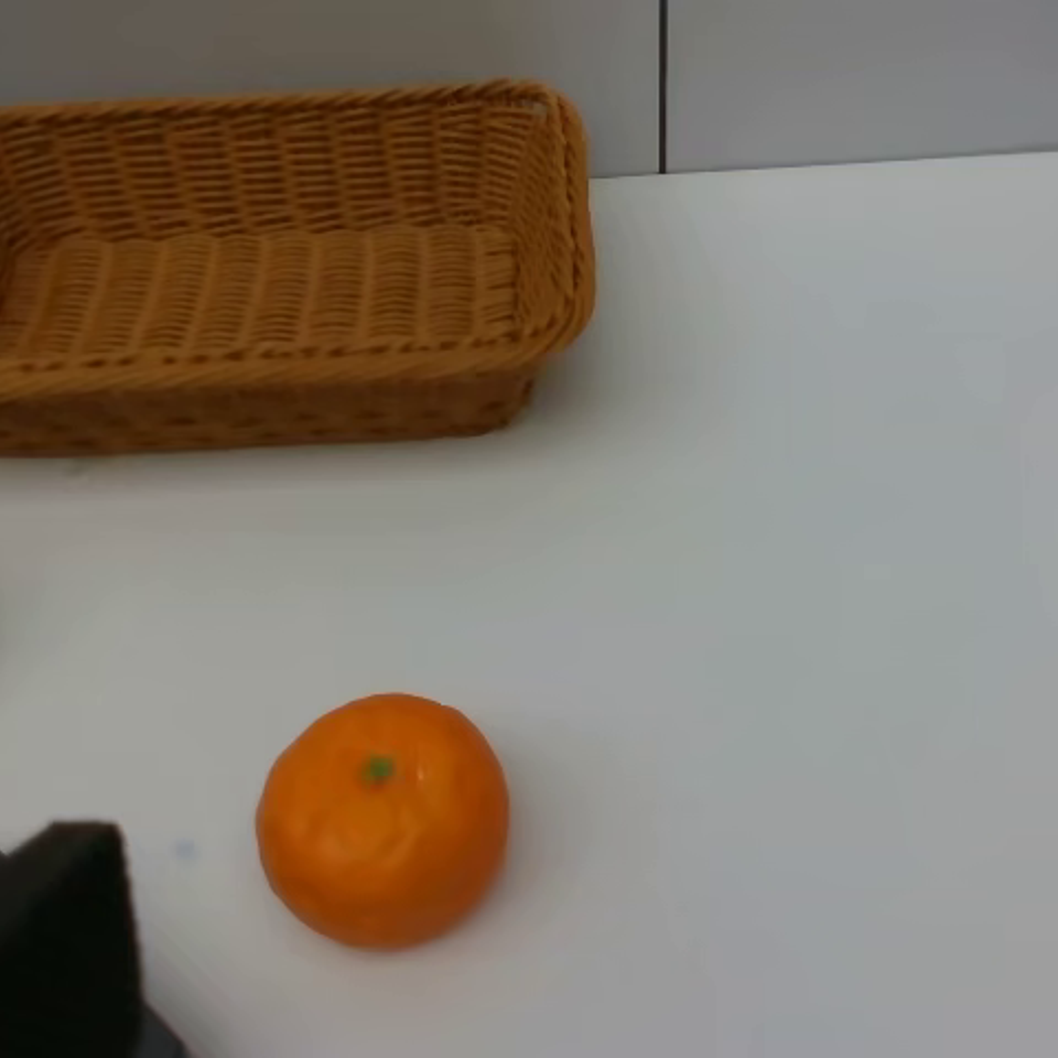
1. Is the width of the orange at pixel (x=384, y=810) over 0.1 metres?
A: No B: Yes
A: No
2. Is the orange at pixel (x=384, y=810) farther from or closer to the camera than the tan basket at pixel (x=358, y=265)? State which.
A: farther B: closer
B: closer
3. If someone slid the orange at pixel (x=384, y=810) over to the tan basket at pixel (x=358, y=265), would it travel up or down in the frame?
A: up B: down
A: up
